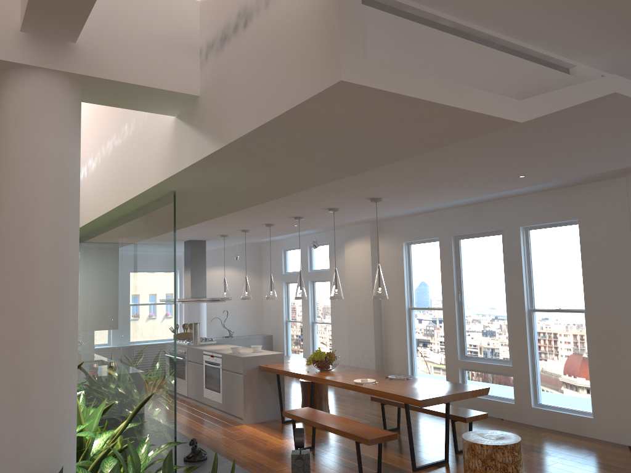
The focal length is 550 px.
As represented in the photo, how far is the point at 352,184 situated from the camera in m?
4.64

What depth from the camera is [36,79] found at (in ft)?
7.33

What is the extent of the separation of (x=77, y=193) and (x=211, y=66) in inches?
32.2

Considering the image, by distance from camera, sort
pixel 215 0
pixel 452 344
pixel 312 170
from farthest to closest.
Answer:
pixel 452 344, pixel 312 170, pixel 215 0

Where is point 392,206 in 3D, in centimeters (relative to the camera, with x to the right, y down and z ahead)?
(84, -33, 596)

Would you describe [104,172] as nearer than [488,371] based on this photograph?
Yes

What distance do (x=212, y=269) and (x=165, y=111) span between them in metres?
8.78

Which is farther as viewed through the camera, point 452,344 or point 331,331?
point 331,331

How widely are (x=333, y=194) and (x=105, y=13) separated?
2.96m

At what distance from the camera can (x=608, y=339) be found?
5.68 metres

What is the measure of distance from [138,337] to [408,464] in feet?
9.32

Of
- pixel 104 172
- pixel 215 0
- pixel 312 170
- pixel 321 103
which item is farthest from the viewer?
pixel 104 172

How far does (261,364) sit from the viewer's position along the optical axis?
701 cm

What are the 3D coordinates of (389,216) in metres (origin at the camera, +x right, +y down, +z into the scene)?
(1.10, -0.30, 8.14)

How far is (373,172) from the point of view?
420 centimetres

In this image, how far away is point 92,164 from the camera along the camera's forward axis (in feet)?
15.1

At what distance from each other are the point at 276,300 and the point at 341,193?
6.74 meters

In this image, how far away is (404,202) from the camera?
5684 millimetres

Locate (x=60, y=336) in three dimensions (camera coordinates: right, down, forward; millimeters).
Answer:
(-1028, 404, 2204)

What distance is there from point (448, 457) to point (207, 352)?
3.90 meters

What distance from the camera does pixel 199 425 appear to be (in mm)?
6814

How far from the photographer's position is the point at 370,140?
2336 millimetres

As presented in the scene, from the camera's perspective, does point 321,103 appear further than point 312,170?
No
